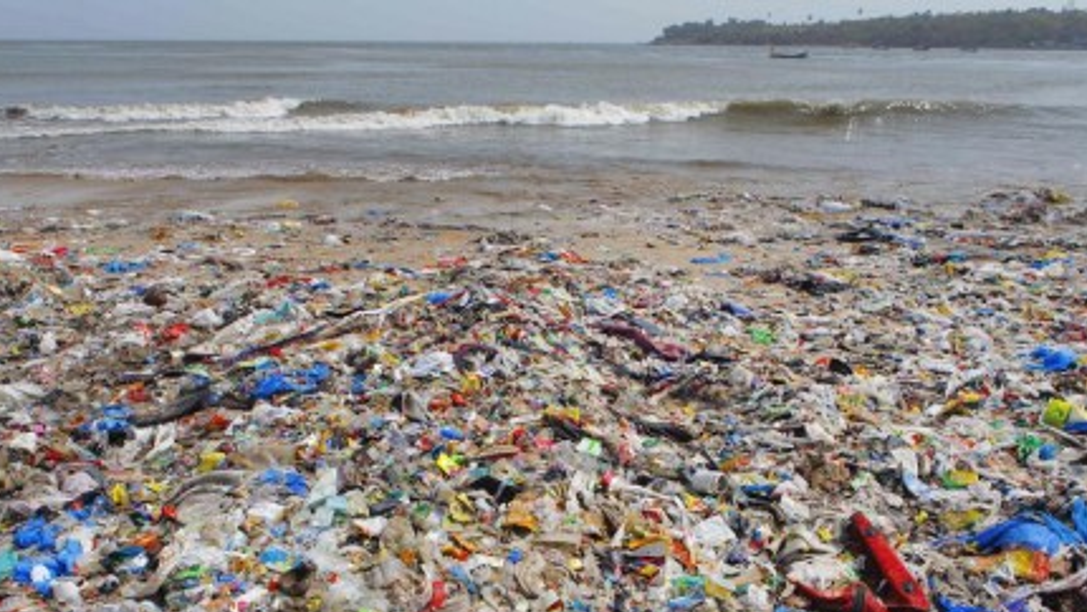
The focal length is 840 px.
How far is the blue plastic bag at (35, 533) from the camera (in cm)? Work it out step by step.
Edges: (13, 533), (58, 533)
True span ≈ 21.7 cm
Apparent span = 58 − 13 = 45 px
Depth = focal length × true span / apparent span = 840 × 21.7 / 45 = 405.1 cm
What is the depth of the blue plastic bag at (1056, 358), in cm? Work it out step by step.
Edges: (1029, 357), (1077, 360)
True span ≈ 37.6 cm
Apparent span = √((1077 − 1029)² + (360 − 357)²) = 48 px
Depth = focal length × true span / apparent span = 840 × 37.6 / 48 = 658.0 cm
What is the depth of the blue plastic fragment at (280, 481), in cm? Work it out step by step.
Edges: (261, 472), (308, 489)
True span ≈ 26.6 cm
Apparent span = √((308 − 261)² + (489 − 472)²) = 50 px
Depth = focal length × true span / apparent span = 840 × 26.6 / 50 = 446.9 cm
